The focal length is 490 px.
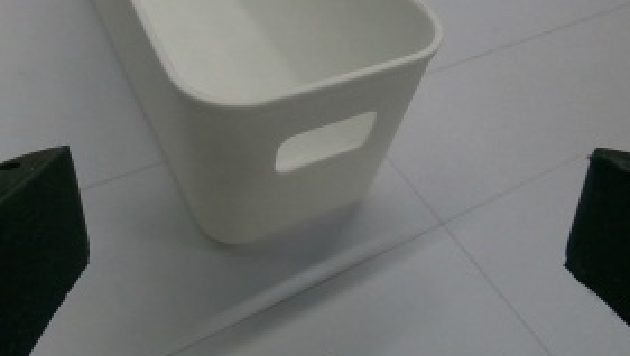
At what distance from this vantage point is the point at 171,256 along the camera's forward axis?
21.0 cm

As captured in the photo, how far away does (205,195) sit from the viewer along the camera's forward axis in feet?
0.609

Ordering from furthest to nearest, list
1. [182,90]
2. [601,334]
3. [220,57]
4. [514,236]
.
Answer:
[220,57] > [514,236] > [601,334] > [182,90]

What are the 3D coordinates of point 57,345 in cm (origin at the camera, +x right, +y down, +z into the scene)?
(-10.0, 6.5, 18.0)

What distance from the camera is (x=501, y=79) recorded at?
12.35 inches

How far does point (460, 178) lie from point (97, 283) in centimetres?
18.4

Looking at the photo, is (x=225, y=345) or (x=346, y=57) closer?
(x=225, y=345)

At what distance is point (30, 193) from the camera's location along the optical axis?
0.071 metres

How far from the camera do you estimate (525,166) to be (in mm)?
270

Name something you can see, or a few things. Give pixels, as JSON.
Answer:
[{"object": "white bin", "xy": [292, 81]}]

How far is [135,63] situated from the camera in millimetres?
214

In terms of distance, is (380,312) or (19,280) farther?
(380,312)

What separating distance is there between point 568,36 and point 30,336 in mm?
378

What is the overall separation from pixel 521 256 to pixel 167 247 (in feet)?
0.543

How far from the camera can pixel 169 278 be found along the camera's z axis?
0.204 meters

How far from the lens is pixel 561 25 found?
359mm

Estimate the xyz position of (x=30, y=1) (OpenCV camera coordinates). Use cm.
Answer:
(-18.2, -11.3, 30.9)

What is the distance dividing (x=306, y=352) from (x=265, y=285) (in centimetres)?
3.4
